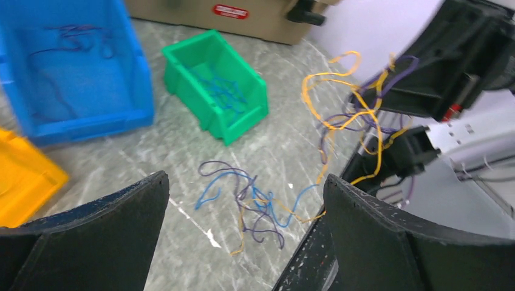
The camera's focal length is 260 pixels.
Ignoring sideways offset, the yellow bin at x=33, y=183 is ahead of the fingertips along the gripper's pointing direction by 0.072 metres.
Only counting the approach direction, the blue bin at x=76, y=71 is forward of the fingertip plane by 0.273 metres.
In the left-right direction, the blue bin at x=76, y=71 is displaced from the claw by 0.286 metres to the left.
